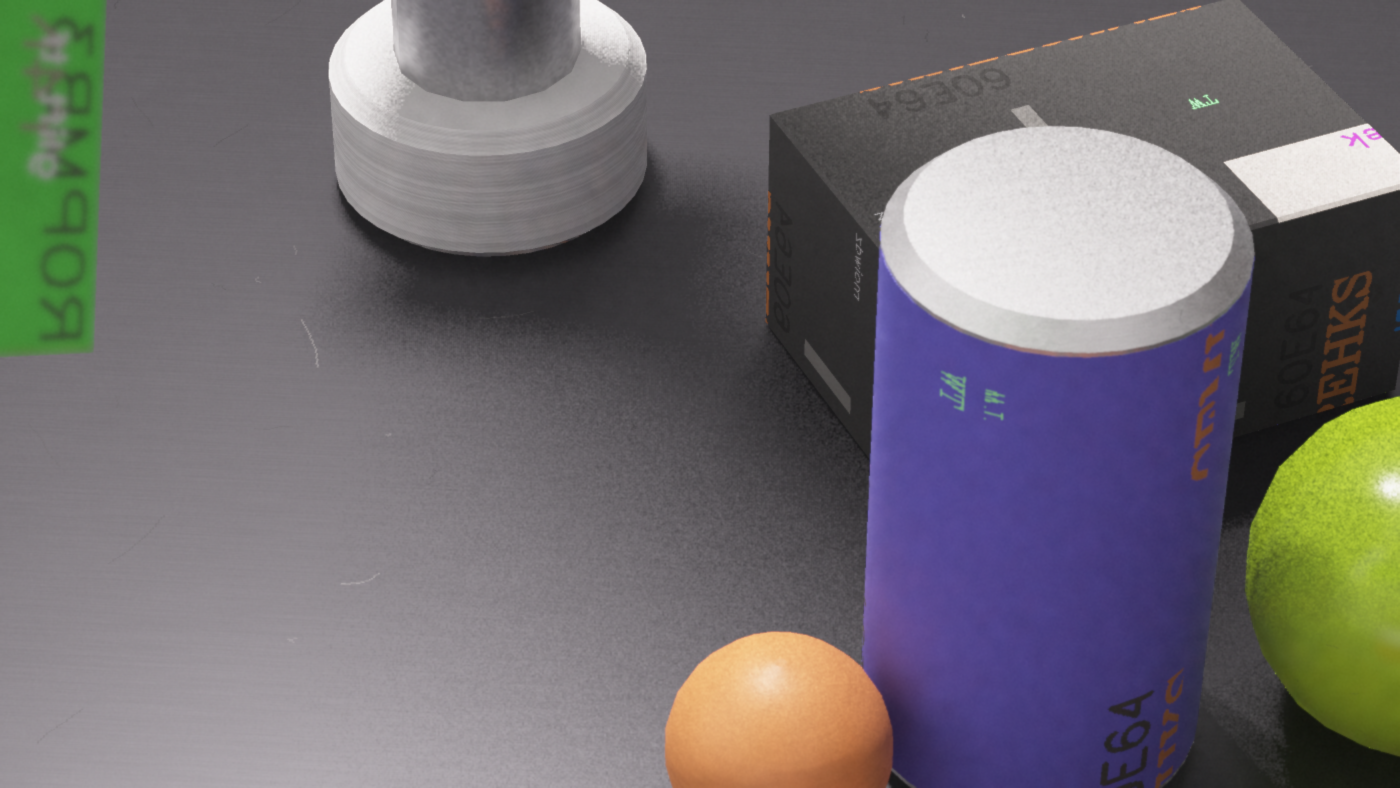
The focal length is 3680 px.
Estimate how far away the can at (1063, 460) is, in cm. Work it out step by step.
Physical span ≈ 6.4 cm
Edge pixels: (871, 452), (1228, 467)
Span in pixels = √((1228 - 871)² + (467 - 452)²) = 357 px
Distance = focal length · physical span / span in pixels = 3680 · 6.4 / 357 = 66.0 cm
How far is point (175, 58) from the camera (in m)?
0.91
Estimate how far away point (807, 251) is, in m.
0.79
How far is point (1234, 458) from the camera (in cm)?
78.9
